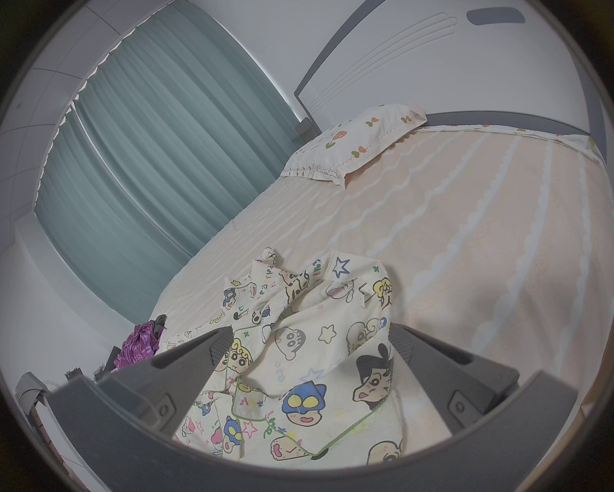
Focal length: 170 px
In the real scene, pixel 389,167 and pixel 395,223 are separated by 0.202 m, point to point.
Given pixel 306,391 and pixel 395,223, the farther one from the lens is pixel 395,223.
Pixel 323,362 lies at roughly 0.144 m from the camera.
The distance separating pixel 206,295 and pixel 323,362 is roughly 0.469 m.
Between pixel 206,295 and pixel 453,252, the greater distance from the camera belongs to pixel 206,295.
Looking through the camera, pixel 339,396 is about 0.096 m away.
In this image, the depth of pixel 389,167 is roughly 0.338 m.
